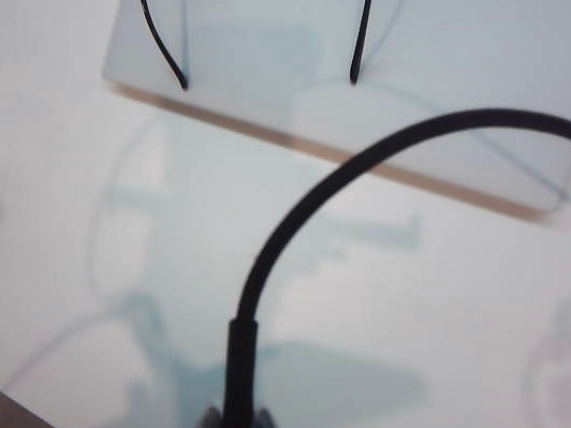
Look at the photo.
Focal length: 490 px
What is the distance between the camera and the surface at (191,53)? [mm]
315
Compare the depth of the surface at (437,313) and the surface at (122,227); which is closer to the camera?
surface at (437,313)
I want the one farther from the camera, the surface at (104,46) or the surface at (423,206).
surface at (104,46)
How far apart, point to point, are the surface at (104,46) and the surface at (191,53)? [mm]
79
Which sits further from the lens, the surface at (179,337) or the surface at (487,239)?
surface at (179,337)
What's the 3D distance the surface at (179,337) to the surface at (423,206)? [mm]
182
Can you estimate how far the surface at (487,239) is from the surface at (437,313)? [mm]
50
